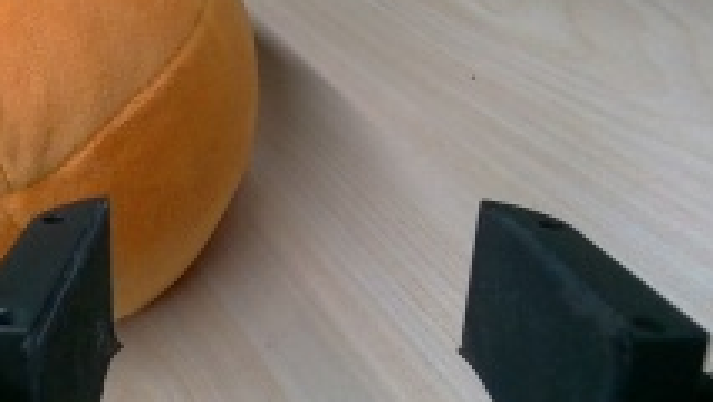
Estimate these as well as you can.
**Determine whether pixel (x=262, y=25) or pixel (x=38, y=323) is closer to the camera.**
pixel (x=38, y=323)

**Estimate how far from the lens pixel (x=333, y=75) is. In meters, please.**
roughly 0.242 m

**How far does pixel (x=219, y=400) lie from the point of view of this shot? In meters, please.**
roughly 0.180 m

